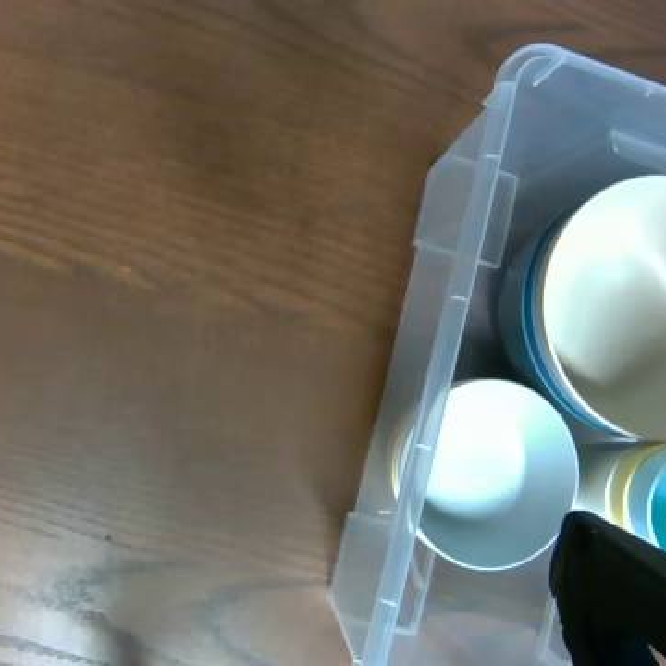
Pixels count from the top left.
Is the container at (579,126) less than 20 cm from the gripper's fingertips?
Nope.

